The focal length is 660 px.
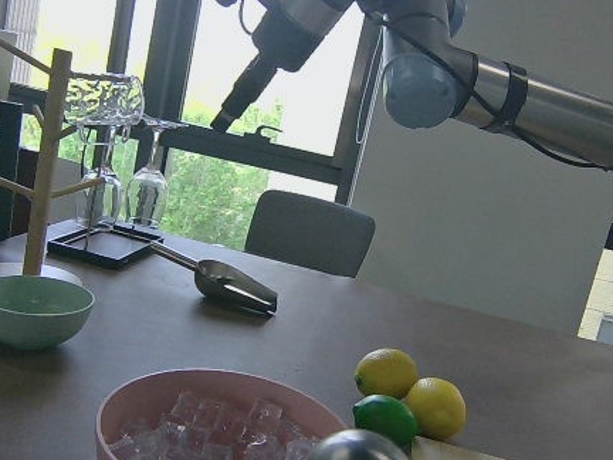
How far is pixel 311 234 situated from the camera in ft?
7.608

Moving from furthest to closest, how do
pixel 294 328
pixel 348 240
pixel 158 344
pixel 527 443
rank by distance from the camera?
pixel 348 240, pixel 294 328, pixel 158 344, pixel 527 443

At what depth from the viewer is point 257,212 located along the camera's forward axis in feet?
7.841

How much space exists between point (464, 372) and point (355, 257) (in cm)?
127.5

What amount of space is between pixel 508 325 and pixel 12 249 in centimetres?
91.9

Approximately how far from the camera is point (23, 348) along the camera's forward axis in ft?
2.480

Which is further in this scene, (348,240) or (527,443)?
(348,240)

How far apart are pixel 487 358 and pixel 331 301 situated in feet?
0.953

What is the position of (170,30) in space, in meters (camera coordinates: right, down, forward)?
(-0.582, -0.857, 2.842)

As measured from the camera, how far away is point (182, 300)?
3.412 feet

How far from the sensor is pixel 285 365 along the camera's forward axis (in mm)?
882

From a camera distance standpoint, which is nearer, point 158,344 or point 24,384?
point 24,384

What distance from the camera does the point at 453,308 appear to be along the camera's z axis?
4.375 feet

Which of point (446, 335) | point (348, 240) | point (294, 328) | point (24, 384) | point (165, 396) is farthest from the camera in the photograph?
point (348, 240)

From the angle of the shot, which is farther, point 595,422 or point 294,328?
point 294,328

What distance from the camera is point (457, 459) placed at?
0.704 meters

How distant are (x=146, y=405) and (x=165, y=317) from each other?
0.405m

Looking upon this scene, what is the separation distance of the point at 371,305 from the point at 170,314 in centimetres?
40.8

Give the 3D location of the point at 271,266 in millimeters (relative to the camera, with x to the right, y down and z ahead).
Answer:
(-71, 74, 1349)

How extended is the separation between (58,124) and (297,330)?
1.498 ft

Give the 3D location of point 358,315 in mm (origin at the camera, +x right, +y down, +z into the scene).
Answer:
(90, 150, 1151)

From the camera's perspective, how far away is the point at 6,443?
1.922ft

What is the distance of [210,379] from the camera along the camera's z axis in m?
0.593
